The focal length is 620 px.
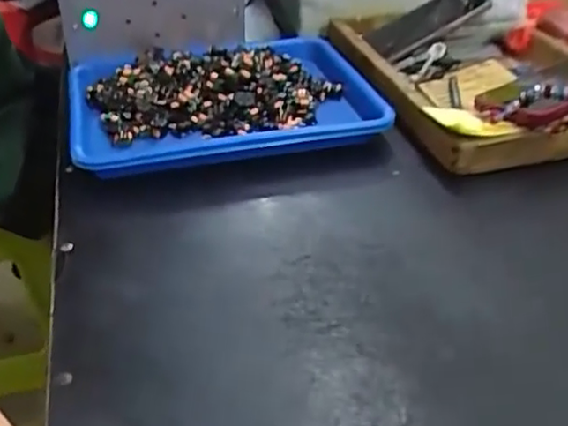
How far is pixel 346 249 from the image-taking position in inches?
21.14

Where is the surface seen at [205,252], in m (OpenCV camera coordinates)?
(-0.068, 0.034, 0.536)

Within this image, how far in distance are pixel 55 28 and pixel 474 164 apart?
1809 mm

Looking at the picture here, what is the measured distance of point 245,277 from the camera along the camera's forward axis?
1.663ft

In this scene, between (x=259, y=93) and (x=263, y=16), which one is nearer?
(x=259, y=93)

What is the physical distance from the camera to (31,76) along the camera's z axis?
96.2cm

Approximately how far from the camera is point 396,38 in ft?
2.979

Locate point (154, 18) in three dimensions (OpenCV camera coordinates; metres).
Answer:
(-0.164, -0.246, 0.770)

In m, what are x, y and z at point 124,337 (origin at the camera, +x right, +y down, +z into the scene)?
(-0.118, 0.092, 0.453)

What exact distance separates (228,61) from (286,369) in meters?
0.409

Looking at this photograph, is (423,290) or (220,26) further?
(220,26)

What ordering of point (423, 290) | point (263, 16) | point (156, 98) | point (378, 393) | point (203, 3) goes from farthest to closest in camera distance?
point (263, 16), point (203, 3), point (156, 98), point (423, 290), point (378, 393)

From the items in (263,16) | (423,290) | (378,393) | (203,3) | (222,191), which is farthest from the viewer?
(263,16)

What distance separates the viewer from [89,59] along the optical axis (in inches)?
29.54

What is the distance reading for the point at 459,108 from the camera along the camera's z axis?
0.683m

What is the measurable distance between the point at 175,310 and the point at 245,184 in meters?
0.179

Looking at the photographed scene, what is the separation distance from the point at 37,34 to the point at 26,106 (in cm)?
138.7

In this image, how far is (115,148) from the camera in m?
0.640

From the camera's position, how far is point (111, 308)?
0.482 meters

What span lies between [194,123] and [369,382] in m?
0.355

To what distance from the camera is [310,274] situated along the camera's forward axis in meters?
0.515

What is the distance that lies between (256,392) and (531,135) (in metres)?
0.383

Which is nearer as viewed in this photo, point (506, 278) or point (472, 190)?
point (506, 278)
